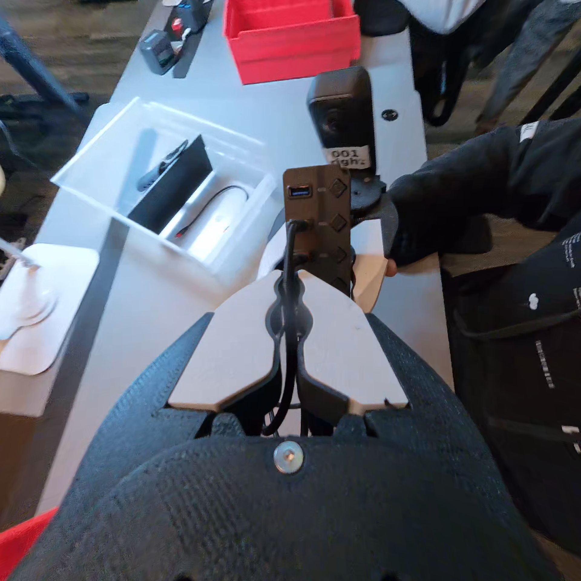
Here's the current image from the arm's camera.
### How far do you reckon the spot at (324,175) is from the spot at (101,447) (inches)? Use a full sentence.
The estimated distance from the spot at (101,447) to the spot at (324,175) is 6.3 inches.

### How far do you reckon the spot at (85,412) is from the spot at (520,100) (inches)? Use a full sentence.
The estimated distance from the spot at (520,100) to the spot at (85,412) is 91.6 inches.

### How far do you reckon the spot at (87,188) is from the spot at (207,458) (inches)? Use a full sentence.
The estimated distance from the spot at (207,458) to the spot at (87,188) is 22.5 inches.

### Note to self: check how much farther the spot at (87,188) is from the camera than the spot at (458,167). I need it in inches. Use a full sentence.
Behind the spot at (458,167), at a greater camera distance, sits the spot at (87,188), by 4.4 inches.

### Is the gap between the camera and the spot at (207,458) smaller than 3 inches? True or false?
true

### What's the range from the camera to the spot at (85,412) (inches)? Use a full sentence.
The camera is separated from the spot at (85,412) by 14.5 inches.

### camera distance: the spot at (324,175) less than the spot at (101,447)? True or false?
false

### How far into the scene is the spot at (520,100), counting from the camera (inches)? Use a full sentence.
Seen from the camera, the spot at (520,100) lies at a depth of 55.4 inches.

